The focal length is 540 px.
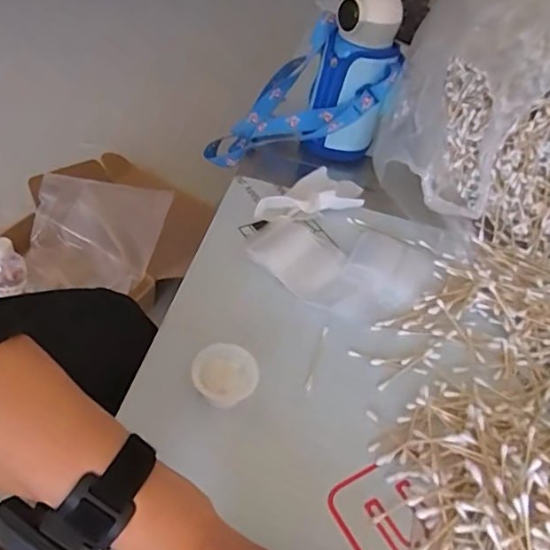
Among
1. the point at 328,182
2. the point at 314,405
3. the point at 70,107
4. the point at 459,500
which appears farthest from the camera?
the point at 70,107

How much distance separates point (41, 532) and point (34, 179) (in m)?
0.941

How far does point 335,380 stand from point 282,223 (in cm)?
19.3

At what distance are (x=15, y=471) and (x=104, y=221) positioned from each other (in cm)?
81.2

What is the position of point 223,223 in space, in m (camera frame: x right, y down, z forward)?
(-0.061, -0.061, 0.627)

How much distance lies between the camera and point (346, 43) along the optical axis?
64.0cm

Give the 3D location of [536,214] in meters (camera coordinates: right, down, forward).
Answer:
(0.283, -0.067, 0.608)

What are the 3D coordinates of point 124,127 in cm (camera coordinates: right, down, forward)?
(-44.6, -43.9, 155.8)

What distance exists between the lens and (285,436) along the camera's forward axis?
45.4 centimetres

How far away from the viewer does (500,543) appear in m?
0.380

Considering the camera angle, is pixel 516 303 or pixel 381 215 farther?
pixel 381 215

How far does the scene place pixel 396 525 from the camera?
1.373ft

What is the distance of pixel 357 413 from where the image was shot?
471 mm

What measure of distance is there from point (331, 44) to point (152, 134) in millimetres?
968

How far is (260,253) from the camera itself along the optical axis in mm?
557

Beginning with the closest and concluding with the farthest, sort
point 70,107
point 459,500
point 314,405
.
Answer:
1. point 459,500
2. point 314,405
3. point 70,107

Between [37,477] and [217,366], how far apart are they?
0.187 m

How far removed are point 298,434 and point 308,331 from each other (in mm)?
99

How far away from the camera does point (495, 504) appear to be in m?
0.406

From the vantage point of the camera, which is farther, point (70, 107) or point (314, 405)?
point (70, 107)

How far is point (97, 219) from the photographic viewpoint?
1.051m

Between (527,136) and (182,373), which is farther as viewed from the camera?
(527,136)

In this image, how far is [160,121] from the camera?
1550 millimetres
